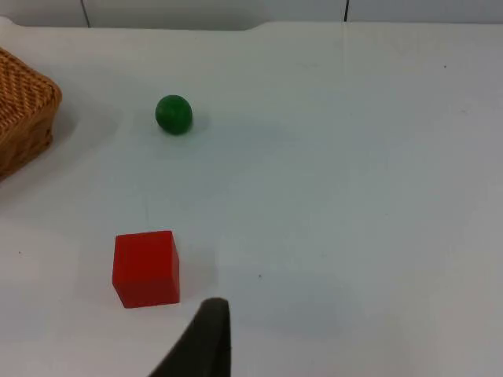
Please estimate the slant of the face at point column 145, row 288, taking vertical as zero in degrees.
Approximately 3 degrees.
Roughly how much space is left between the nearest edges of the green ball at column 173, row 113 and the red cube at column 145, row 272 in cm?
Approximately 17.5 cm.
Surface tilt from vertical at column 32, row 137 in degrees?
Approximately 20 degrees.
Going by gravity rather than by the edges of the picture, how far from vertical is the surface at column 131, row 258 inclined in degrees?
Approximately 87 degrees.
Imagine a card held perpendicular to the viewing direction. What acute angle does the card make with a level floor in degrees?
Approximately 41 degrees.
